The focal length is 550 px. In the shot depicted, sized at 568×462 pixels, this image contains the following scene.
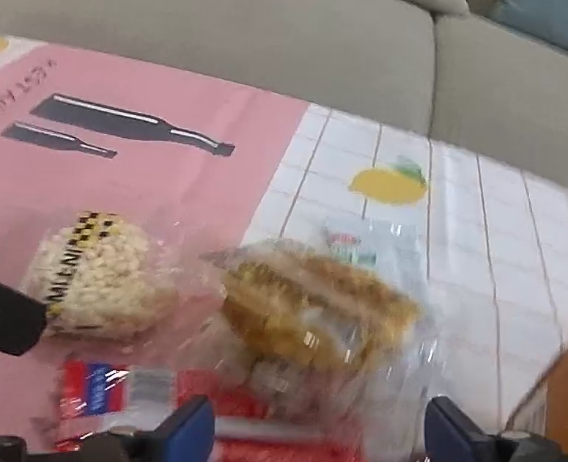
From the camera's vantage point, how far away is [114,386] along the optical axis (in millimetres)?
227

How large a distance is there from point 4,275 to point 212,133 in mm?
203

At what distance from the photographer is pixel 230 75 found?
0.53m

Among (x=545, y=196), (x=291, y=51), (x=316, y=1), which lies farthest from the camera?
(x=316, y=1)

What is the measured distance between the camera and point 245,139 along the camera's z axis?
426 millimetres

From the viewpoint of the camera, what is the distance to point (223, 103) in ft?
1.53

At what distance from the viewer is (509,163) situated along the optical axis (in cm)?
51.4

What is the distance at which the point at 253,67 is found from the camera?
0.54 m

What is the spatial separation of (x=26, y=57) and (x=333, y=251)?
37.1 cm

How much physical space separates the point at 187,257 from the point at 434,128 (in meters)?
0.35

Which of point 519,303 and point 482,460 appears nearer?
point 482,460

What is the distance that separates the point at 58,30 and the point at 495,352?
0.54m

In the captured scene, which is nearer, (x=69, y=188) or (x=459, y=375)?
(x=459, y=375)

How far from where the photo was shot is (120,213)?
1.083ft

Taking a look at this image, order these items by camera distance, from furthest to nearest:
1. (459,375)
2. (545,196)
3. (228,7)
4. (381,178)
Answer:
1. (228,7)
2. (545,196)
3. (381,178)
4. (459,375)

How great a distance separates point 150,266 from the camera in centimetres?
27.3

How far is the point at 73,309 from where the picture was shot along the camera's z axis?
242mm

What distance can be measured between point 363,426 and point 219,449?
0.217 ft

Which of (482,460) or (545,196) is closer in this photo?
(482,460)

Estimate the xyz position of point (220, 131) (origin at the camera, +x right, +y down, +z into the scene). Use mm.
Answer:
(-50, -78, 428)

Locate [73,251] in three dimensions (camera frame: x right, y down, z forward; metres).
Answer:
(-0.109, 0.009, 0.270)

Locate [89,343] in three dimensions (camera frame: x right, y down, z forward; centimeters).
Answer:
(-9.6, 5.3, 25.3)

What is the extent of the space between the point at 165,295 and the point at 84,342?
47mm
